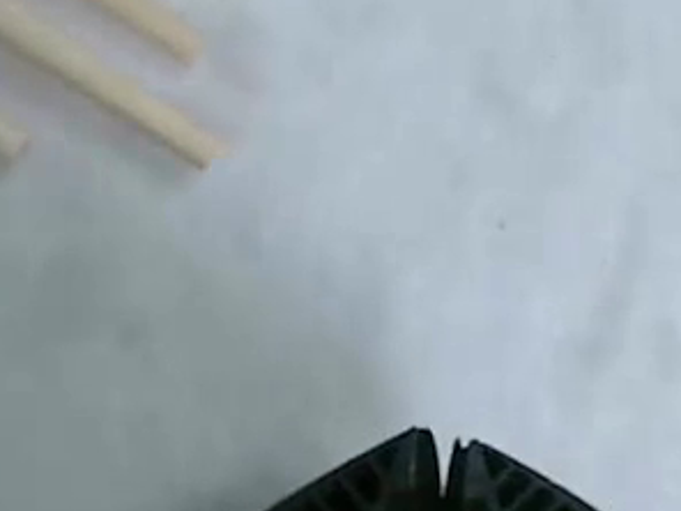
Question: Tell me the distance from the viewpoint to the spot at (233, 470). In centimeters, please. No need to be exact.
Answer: 14 cm.

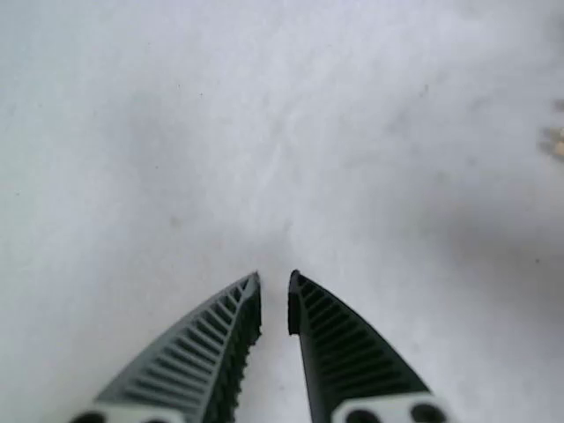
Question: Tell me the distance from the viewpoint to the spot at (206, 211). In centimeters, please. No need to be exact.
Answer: 17 cm.

